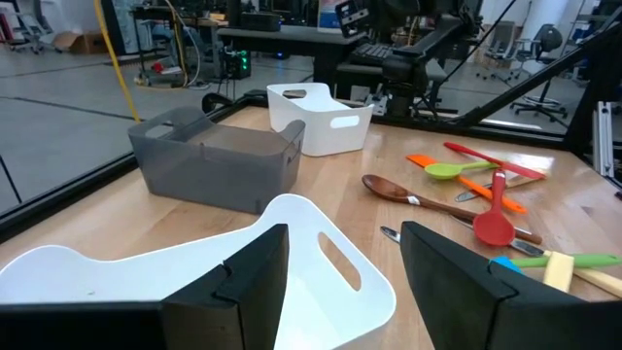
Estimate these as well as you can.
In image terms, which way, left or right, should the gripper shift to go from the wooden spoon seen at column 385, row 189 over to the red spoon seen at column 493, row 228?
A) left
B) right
B)
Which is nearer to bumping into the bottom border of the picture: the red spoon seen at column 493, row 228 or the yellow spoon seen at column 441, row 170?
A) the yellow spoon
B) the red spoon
B)
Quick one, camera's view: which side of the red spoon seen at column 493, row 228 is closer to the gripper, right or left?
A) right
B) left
B)
